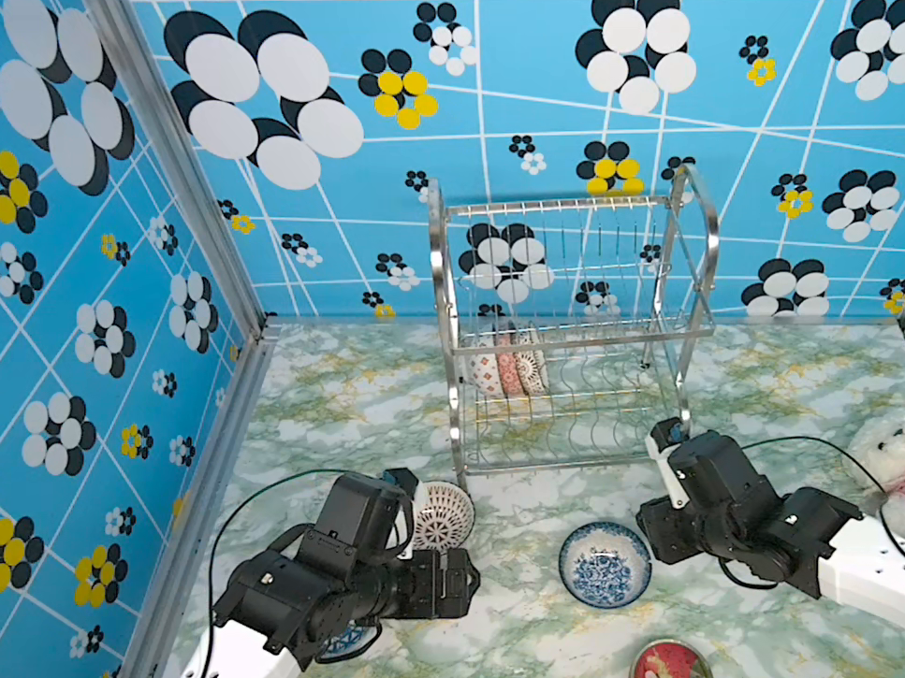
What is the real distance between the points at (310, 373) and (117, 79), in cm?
48.8
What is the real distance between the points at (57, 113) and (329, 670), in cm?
72.1
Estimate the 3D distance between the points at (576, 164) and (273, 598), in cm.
76.5
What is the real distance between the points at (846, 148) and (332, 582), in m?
0.918
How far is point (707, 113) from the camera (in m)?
0.975
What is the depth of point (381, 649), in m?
0.868
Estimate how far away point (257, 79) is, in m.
0.930
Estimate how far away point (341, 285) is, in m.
1.222
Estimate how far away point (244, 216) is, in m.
1.088
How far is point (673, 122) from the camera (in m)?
0.988
